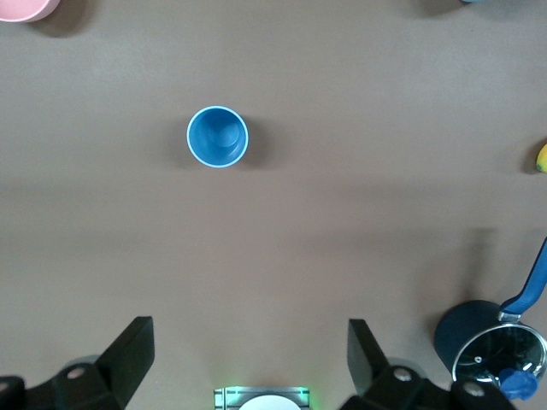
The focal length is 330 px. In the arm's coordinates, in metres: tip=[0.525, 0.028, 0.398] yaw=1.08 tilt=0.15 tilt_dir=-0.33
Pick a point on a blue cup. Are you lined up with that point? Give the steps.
Blue cup: pixel (217, 134)
Spot straight below the gripper: (260, 179)
Offset right in the picture ≈ -0.067 m
Offset up in the picture ≈ 0.075 m
Picture right, in the arm's axes = (cos(yaw), sin(yaw)) = (cos(1.08), sin(1.08)) = (0.471, 0.882)
Picture up, in the arm's axes = (-sin(yaw), cos(yaw)) = (-0.882, 0.471)
Move = offset right · picture right + offset up · picture up = -0.067 · (0.471, 0.882) + 0.075 · (-0.882, 0.471) = (-0.098, -0.024) m
Target = tip + move = (0.525, 0.028) + (-0.098, -0.024) = (0.427, 0.004) m
Length of the move = √((-0.098)² + (-0.024)²) = 0.101 m
Lined up (within 0.02 m)? 0.101 ≥ 0.02, so no
